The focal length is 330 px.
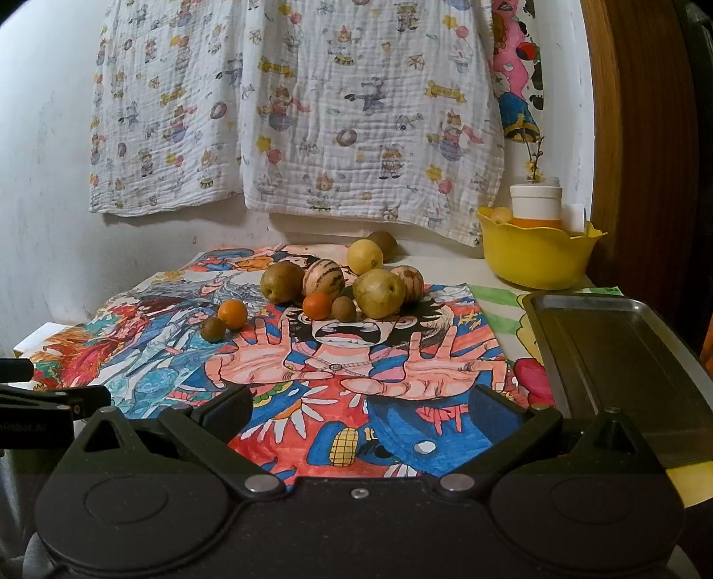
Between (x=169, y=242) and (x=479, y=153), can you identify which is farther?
(x=169, y=242)

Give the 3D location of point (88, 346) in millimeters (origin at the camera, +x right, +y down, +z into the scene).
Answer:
(-326, 47, 298)

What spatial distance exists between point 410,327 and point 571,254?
0.810ft

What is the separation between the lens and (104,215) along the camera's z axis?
67.9 centimetres

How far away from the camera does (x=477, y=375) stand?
24.4 cm

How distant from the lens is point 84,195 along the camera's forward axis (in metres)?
0.665

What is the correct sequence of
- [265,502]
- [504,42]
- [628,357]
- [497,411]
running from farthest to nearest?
[504,42] > [628,357] > [497,411] > [265,502]

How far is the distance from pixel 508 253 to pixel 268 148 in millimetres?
425

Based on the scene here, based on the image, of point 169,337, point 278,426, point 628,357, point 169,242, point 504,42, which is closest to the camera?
point 278,426

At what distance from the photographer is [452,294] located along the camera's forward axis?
1.426 ft

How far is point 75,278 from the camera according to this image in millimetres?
785

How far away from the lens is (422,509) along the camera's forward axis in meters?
0.048

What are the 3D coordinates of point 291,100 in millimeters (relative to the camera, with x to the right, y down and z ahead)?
(-122, -367, 498)

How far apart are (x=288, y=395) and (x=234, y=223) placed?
20.29 inches

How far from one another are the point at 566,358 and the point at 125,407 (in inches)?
15.80

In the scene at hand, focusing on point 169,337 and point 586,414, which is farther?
point 169,337

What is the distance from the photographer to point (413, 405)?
228mm

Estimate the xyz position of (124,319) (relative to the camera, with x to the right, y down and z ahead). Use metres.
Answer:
(-0.307, 0.016, 0.354)

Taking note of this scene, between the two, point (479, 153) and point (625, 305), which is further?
point (479, 153)

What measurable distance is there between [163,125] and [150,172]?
0.114m

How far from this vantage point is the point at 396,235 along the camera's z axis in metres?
0.600

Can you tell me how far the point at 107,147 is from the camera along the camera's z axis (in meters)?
0.580

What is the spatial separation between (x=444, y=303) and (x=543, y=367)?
6.46 inches
